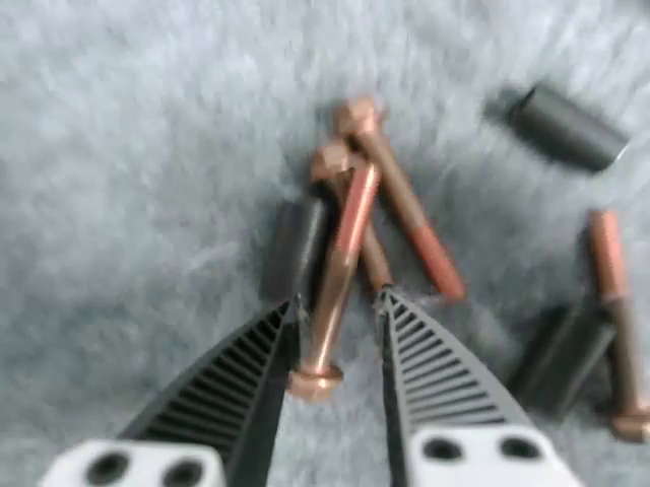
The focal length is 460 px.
is pixel [404, 75] further away than 220 millimetres from cam
No
Which of these two is further from the camera: pixel [389, 322], pixel [30, 72]?
Seen from the camera, of pixel [389, 322] and pixel [30, 72] the further one is pixel [30, 72].
So how far is the short black tubular sleeve seen at [295, 250] from pixel [404, 75]?
The 3D distance between the short black tubular sleeve seen at [295, 250] and pixel [404, 75] comes to 72 millimetres.
What's the distance from my viewpoint to the copper-coloured metal bolt seen at [339, 244]?
Relative to the camera, the copper-coloured metal bolt seen at [339, 244] sits at a depth of 141 millimetres.
At what distance from the camera does the short black tubular sleeve seen at [295, 250] appear?
The camera is separated from the short black tubular sleeve seen at [295, 250] by 139 millimetres.
Camera distance of pixel [591, 373]?
From where the picture was taken, pixel [591, 373] is about 138 millimetres away.
How far into the scene is pixel [555, 207], counting from the camera?
Pixel [555, 207] is at a depth of 153 millimetres.
Find the depth of pixel [176, 143].
Measured from the camera, pixel [176, 143] is 155 millimetres away.
